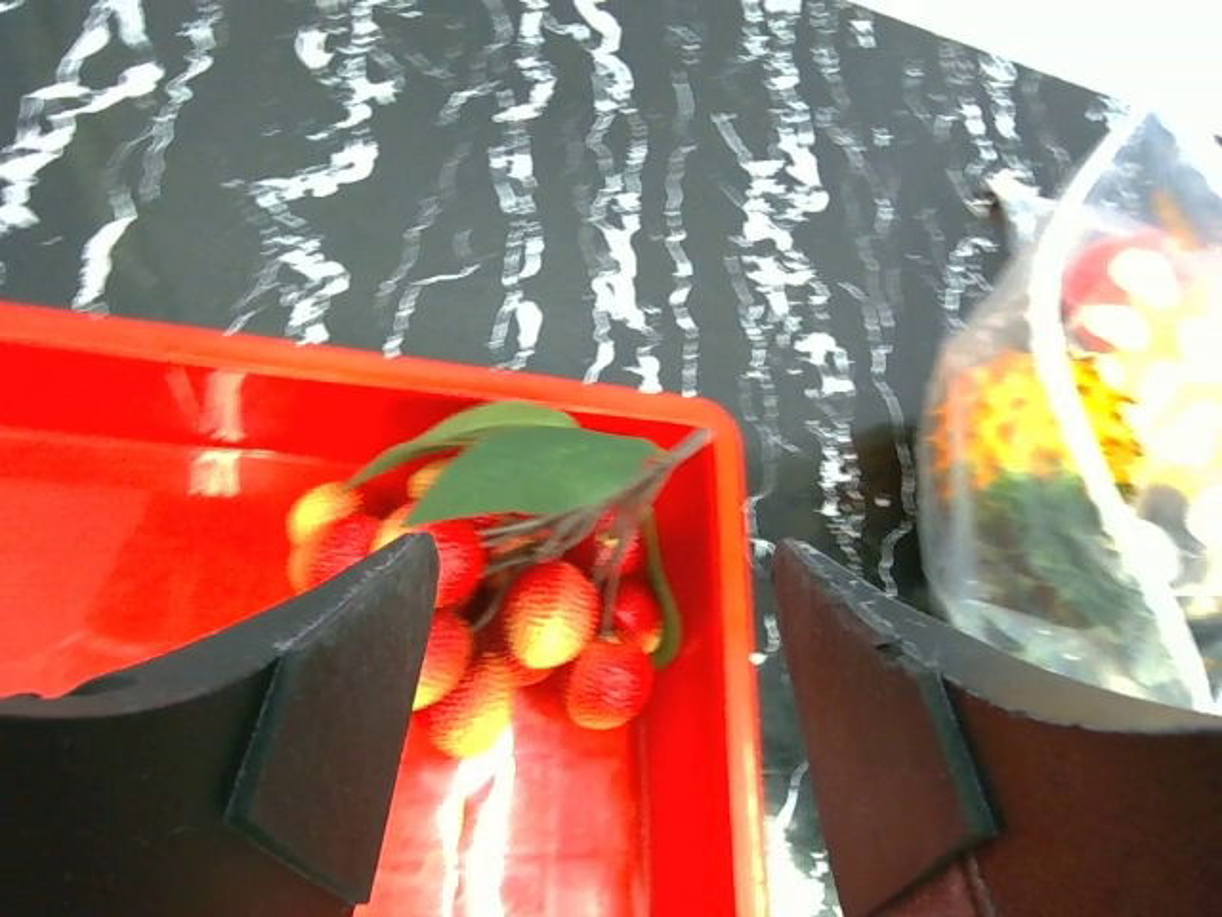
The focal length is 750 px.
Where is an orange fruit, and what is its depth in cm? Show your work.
Pixel: (548, 610)
Edge pixels: (512, 651), (586, 577)
Span in the image = sqrt((586 - 512)^2 + (651 - 577)^2) = 105 px
Physical span ≈ 3.9 cm
Depth = focal length * physical span / span in the image = 750 * 3.9 / 105 = 27.9 cm
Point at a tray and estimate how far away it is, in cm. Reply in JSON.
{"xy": [163, 444], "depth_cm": 31.5}
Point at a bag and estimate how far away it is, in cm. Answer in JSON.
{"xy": [1072, 447], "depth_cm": 26.1}
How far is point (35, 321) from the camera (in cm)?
24.5
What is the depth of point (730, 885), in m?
0.266
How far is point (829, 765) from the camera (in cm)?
11.5
